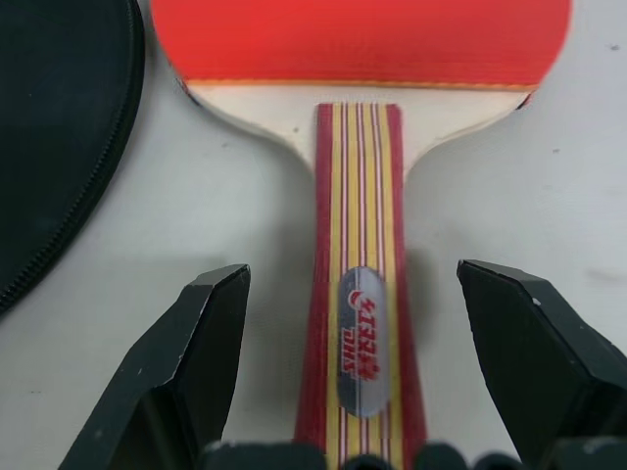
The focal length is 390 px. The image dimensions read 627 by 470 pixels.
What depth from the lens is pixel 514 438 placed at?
77 mm

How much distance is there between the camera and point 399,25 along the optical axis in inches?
5.00

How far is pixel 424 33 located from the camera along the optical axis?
12.6 cm

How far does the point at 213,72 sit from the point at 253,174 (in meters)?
0.036

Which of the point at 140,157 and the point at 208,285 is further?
the point at 140,157

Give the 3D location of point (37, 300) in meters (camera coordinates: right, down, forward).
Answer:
(-0.088, 0.021, 0.125)

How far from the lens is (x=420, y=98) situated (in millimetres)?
122

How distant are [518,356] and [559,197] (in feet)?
0.266

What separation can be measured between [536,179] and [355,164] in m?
0.072

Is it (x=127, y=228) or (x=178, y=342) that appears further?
(x=127, y=228)

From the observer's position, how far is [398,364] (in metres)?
0.087

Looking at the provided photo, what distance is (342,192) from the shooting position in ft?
0.340

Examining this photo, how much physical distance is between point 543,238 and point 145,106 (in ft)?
0.490

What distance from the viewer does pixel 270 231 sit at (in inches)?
5.10

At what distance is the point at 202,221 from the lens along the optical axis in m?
0.131

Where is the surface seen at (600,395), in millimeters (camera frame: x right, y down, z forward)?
(46, 25, 60)

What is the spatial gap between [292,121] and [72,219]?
8.1cm

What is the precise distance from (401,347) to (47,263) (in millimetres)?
115

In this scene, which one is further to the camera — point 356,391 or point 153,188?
point 153,188

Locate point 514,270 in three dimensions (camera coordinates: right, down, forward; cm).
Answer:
(4.7, 0.8, 8.8)

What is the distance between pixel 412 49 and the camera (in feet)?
0.409
